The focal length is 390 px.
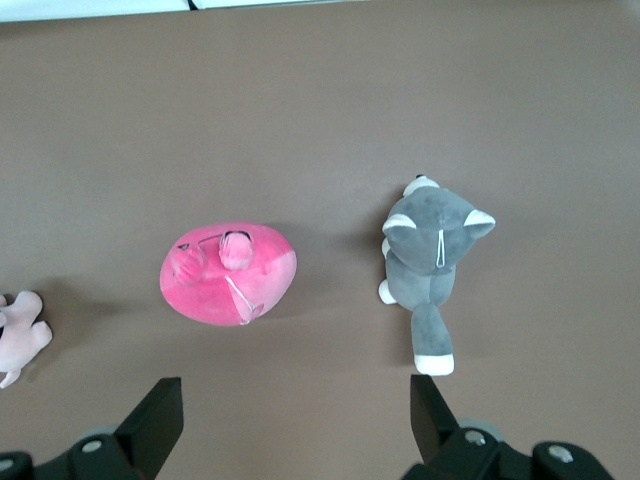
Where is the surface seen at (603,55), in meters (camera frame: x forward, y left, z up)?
(0.619, -0.454, 0.301)

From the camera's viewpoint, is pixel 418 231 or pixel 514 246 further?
pixel 514 246

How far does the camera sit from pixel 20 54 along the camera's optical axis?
620mm

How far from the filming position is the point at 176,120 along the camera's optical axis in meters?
0.62

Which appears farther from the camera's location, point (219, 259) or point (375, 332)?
point (375, 332)

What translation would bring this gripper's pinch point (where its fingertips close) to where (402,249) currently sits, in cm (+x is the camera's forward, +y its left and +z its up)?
(33.0, -11.3, 5.0)

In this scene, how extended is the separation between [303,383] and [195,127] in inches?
17.85

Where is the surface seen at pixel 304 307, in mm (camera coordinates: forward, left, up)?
(633, 29, -108)

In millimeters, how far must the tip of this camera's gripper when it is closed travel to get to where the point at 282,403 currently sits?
521

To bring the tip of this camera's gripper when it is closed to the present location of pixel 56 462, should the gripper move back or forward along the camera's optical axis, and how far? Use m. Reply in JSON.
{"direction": "back", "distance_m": 0.059}

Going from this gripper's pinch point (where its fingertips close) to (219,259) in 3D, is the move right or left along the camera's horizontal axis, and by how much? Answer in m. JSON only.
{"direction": "left", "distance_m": 0.115}

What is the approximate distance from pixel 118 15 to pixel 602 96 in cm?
79.4

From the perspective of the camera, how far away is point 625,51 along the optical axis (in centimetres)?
61.9

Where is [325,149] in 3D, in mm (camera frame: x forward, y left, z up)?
(625, -5, 148)

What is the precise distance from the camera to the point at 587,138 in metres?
0.62

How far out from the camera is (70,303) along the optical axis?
24.86 inches

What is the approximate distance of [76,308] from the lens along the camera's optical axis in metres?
0.63

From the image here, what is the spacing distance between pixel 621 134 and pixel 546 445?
715 mm

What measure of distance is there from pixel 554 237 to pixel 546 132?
17.2 cm

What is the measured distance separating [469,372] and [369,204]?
324 millimetres

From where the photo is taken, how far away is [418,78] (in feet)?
2.04

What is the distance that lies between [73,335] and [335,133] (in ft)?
1.78

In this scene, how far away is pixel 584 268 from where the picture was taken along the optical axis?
2.072ft

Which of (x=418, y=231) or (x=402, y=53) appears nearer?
(x=418, y=231)

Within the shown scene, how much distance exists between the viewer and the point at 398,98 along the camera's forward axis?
2.040ft
